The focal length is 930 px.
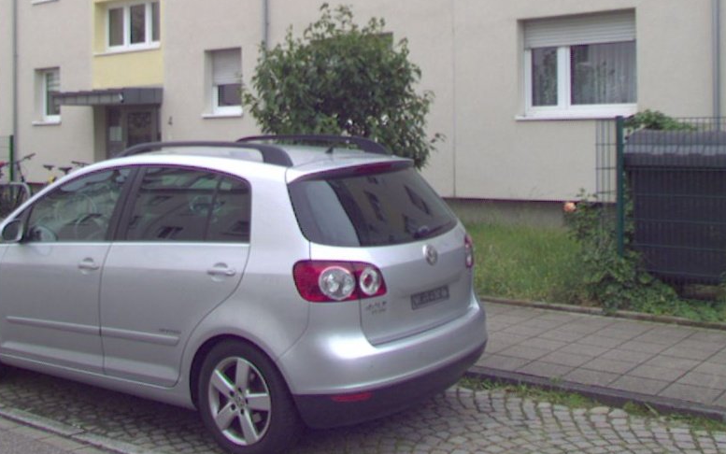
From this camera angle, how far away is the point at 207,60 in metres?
17.5

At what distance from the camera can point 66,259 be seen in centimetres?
553

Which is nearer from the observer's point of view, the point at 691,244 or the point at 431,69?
the point at 691,244

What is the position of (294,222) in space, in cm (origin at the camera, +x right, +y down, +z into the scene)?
(-34, -2, 463)

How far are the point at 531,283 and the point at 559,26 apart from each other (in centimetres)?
604

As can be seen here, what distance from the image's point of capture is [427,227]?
4.90m

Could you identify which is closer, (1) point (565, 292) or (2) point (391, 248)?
(2) point (391, 248)

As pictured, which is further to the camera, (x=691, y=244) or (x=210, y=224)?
(x=691, y=244)

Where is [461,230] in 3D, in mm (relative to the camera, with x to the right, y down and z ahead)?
(535, 12, 5281)

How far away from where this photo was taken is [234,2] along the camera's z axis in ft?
55.2

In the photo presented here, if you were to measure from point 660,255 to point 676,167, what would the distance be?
0.74 meters

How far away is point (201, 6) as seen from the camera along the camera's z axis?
57.0 feet

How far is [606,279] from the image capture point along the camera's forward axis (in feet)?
25.6

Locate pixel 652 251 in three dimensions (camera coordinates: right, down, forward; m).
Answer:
(2.34, 0.18, 7.85)

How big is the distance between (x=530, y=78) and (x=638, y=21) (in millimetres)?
1795

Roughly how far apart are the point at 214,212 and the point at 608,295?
412 cm

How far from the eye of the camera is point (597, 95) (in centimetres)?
1360

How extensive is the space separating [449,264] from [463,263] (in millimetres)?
101

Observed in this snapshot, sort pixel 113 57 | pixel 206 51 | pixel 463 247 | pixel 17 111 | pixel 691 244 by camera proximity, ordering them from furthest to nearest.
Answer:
pixel 17 111 → pixel 113 57 → pixel 206 51 → pixel 691 244 → pixel 463 247

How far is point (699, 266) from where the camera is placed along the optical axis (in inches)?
303

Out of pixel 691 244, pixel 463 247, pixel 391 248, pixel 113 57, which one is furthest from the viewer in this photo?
pixel 113 57

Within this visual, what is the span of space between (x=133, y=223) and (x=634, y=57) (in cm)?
972

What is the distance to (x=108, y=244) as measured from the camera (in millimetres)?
5259
